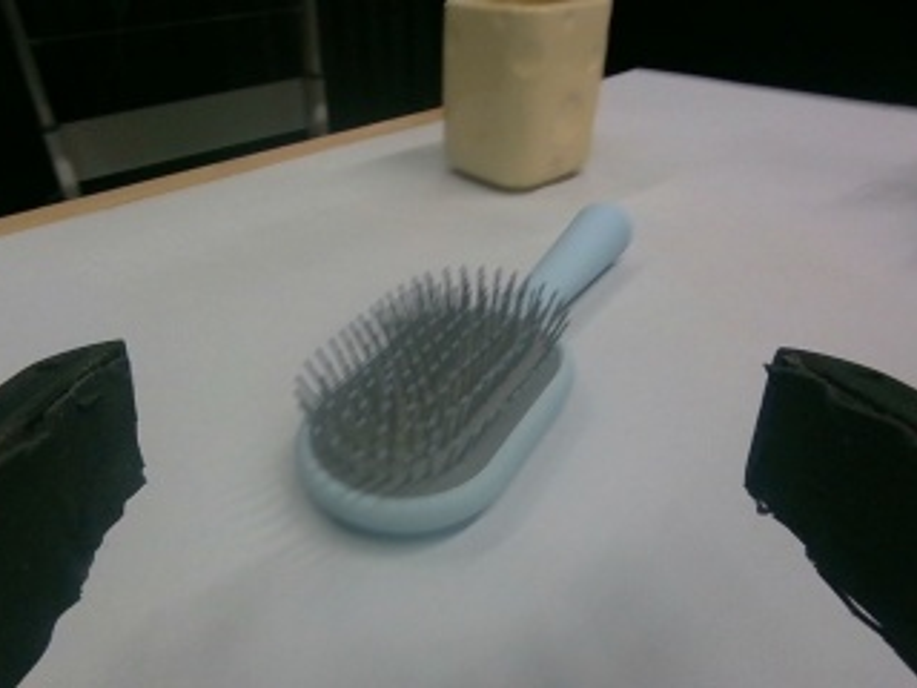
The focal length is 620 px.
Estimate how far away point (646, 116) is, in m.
0.56
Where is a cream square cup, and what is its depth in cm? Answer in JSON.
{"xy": [525, 87], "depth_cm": 37.2}
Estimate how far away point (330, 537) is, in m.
0.19
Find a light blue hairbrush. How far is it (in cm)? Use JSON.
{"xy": [451, 399], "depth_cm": 19.4}
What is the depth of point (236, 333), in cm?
29.1
